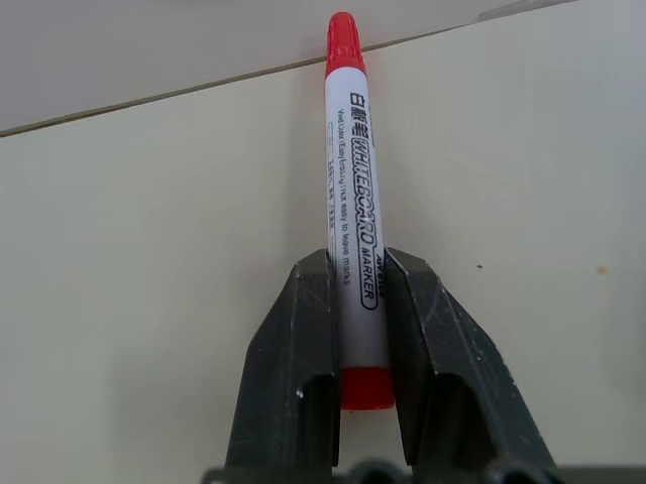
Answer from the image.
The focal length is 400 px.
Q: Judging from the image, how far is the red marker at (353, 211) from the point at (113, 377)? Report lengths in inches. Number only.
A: 2.8
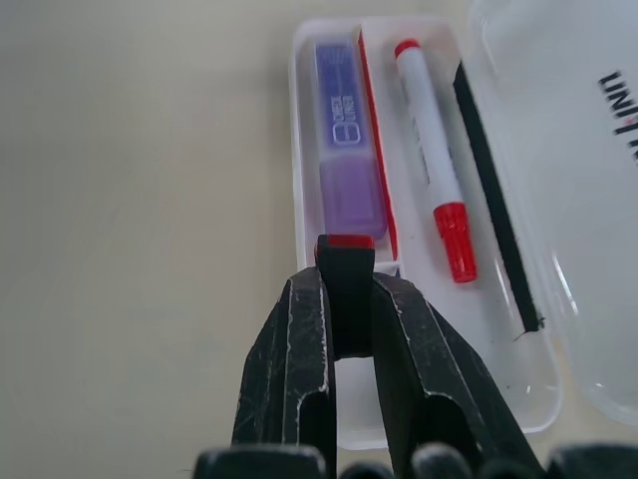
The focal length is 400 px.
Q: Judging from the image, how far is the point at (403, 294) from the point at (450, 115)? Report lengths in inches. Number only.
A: 5.7
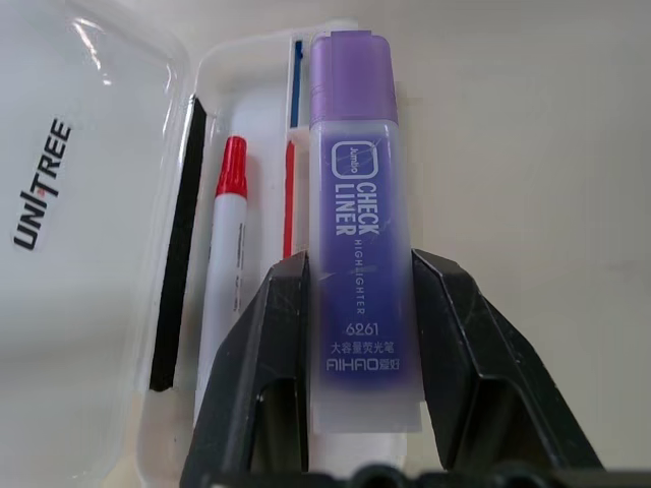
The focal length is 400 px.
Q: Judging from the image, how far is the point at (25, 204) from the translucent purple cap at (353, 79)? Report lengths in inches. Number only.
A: 4.7
